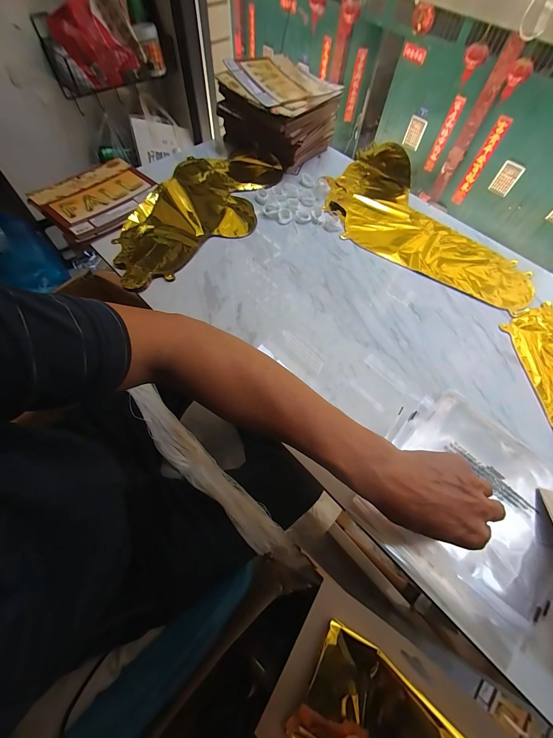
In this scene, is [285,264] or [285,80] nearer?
[285,264]

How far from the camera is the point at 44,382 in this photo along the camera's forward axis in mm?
201

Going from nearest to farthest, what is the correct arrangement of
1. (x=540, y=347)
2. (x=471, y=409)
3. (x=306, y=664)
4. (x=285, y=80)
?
(x=306, y=664) < (x=471, y=409) < (x=540, y=347) < (x=285, y=80)

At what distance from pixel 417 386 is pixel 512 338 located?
20.7 cm

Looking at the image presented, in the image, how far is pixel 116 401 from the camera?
529 mm

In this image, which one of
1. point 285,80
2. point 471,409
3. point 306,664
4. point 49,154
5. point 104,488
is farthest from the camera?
point 49,154

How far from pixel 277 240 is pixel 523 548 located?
0.56 meters

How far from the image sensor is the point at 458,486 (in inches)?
9.93

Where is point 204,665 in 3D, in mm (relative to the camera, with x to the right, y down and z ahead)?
(-122, 505, 471)

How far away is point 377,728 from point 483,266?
2.141ft

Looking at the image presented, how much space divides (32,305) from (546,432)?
0.58 meters

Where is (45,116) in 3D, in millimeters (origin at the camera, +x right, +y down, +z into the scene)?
(-661, -721, 840)

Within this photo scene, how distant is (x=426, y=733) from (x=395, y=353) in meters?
0.38

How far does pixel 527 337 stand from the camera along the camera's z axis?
1.505 ft

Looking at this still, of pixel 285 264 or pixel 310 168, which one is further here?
pixel 310 168

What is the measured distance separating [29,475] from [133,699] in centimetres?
48.9

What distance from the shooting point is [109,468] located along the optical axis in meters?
0.39

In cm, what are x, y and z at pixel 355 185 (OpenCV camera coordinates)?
(17.4, -40.4, 63.3)

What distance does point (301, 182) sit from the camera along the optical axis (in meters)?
0.62

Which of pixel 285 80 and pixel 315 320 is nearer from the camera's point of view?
pixel 315 320

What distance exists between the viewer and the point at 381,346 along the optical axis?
0.43 metres

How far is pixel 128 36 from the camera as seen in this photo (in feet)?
2.54

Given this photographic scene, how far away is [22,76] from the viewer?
0.78 meters
